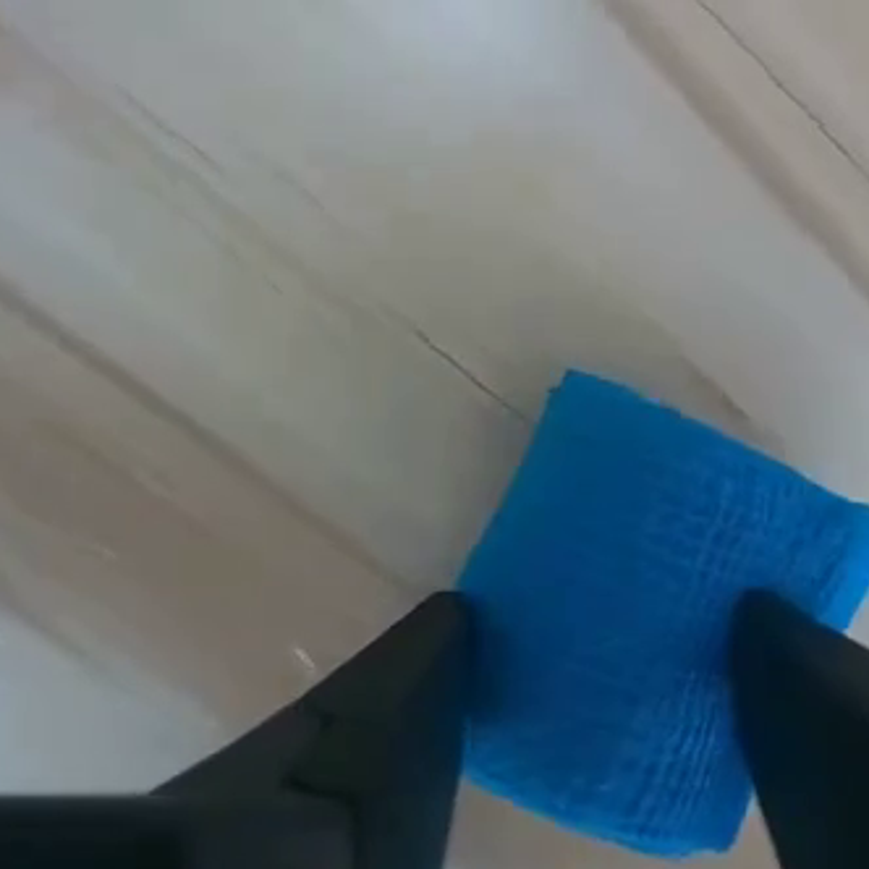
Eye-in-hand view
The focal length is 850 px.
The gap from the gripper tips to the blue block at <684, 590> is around 0.014 m.
